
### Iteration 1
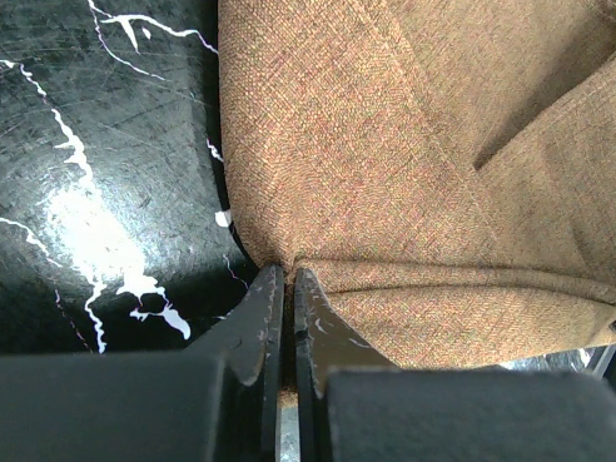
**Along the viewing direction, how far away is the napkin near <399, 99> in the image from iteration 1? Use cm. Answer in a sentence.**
The camera depth at the napkin near <399, 99> in the image from iteration 1 is 17.0 centimeters.


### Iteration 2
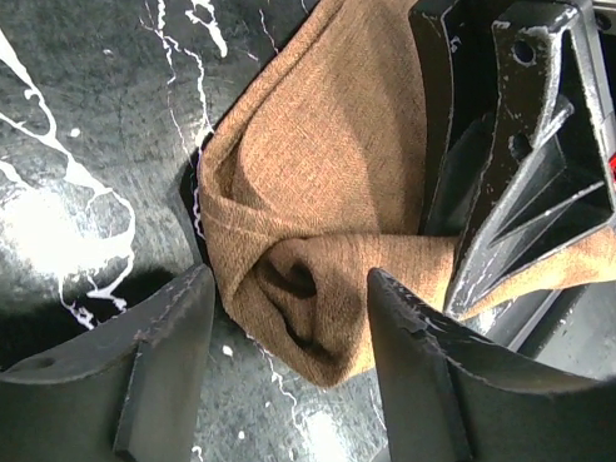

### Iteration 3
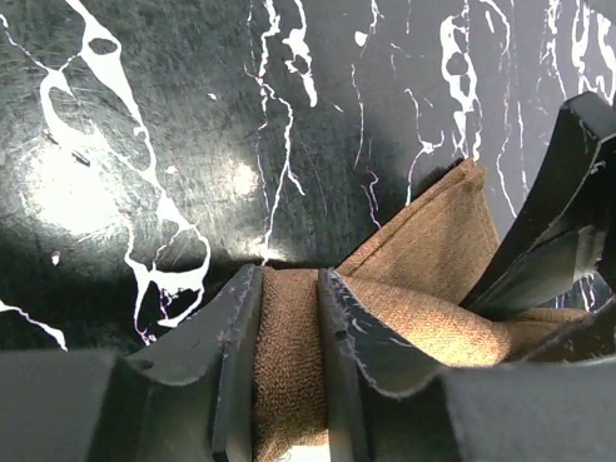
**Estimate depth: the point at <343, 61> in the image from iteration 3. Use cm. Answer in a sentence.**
From where the picture was taken, the point at <343, 61> in the image from iteration 3 is about 18.0 centimeters away.


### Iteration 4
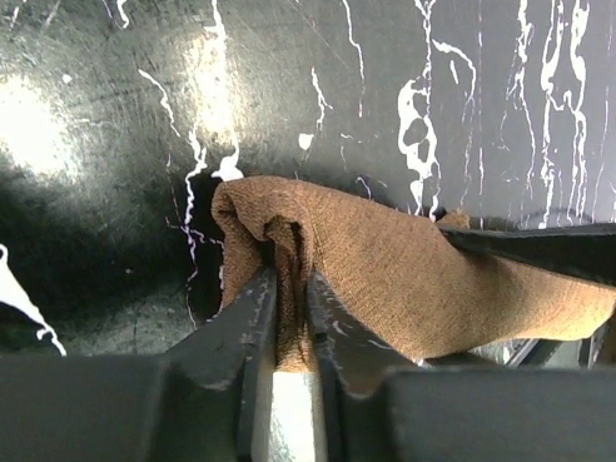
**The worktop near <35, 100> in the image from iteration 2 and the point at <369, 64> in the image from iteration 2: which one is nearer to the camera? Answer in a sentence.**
Between the worktop near <35, 100> in the image from iteration 2 and the point at <369, 64> in the image from iteration 2, the one that comes first in depth is the worktop near <35, 100> in the image from iteration 2.

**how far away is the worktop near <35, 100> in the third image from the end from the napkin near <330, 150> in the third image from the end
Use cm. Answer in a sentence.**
The napkin near <330, 150> in the third image from the end and the worktop near <35, 100> in the third image from the end sit about 10.6 centimeters from each other.

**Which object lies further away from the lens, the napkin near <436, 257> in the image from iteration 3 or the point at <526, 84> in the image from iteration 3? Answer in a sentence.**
Measured from the camera, the farther of the napkin near <436, 257> in the image from iteration 3 and the point at <526, 84> in the image from iteration 3 is the point at <526, 84> in the image from iteration 3.

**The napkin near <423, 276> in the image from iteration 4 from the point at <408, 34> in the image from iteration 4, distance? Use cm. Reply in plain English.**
Straight-line distance, the napkin near <423, 276> in the image from iteration 4 to the point at <408, 34> in the image from iteration 4: 9.2 centimeters.

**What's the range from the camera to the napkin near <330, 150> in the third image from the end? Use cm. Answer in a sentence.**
The z-distance from the camera to the napkin near <330, 150> in the third image from the end is 19.5 centimeters.

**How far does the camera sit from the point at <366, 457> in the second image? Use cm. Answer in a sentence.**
The distance between the lens and the point at <366, 457> in the second image is 20.8 centimeters.

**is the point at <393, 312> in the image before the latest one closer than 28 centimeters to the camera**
yes

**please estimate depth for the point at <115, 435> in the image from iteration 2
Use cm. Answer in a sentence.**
Looking through the camera, the point at <115, 435> in the image from iteration 2 is about 6.0 centimeters away.

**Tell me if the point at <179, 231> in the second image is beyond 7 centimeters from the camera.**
yes

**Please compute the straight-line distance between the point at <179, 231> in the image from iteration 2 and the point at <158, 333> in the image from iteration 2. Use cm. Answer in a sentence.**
The point at <179, 231> in the image from iteration 2 and the point at <158, 333> in the image from iteration 2 are 6.7 centimeters apart.

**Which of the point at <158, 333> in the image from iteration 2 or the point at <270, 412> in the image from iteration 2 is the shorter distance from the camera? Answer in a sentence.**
Between the point at <158, 333> in the image from iteration 2 and the point at <270, 412> in the image from iteration 2, the one more in the foreground is the point at <158, 333> in the image from iteration 2.

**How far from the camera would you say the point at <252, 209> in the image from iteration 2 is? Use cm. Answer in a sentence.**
The camera depth at the point at <252, 209> in the image from iteration 2 is 15.9 centimeters.

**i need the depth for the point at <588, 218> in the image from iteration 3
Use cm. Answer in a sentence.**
The point at <588, 218> in the image from iteration 3 appears at a camera distance of 17.2 centimeters.

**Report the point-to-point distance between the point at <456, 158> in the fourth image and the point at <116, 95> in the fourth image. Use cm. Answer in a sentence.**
distance from the point at <456, 158> in the fourth image to the point at <116, 95> in the fourth image is roughly 16.1 centimeters

